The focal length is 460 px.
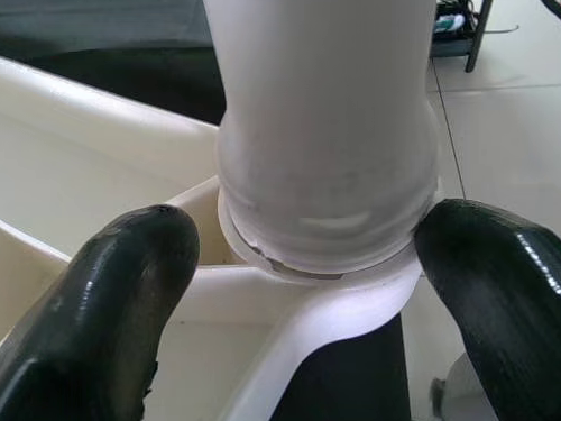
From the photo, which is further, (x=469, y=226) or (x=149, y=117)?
(x=149, y=117)

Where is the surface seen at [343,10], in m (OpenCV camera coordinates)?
(0.008, -0.027, 0.061)

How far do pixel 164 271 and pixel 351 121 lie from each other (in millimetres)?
40

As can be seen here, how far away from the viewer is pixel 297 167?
0.262ft

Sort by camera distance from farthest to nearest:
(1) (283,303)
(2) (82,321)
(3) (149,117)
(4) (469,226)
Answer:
(3) (149,117) → (1) (283,303) → (4) (469,226) → (2) (82,321)

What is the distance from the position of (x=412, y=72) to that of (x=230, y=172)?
38mm

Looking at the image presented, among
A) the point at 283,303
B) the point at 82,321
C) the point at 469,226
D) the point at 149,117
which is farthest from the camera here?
the point at 149,117

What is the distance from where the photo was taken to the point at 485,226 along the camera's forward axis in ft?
0.250

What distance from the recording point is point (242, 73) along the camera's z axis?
0.239ft

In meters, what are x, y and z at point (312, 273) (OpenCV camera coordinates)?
(0.007, 0.013, 0.098)

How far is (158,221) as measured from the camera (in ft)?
0.279

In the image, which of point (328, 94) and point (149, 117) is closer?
point (328, 94)

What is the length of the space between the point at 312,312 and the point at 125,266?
0.165ft

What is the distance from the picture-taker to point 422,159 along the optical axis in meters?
0.084

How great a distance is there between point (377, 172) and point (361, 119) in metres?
0.012

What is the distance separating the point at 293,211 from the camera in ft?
0.284

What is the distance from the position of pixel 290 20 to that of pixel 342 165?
0.086 feet

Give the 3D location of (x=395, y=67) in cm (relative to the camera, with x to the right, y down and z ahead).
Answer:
(1.7, -2.1, 6.8)

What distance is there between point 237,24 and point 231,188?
3.5 cm

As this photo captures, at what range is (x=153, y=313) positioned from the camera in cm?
7.5

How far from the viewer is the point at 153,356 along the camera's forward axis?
78mm

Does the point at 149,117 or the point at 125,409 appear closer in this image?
the point at 125,409

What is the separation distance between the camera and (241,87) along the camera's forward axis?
0.076 metres
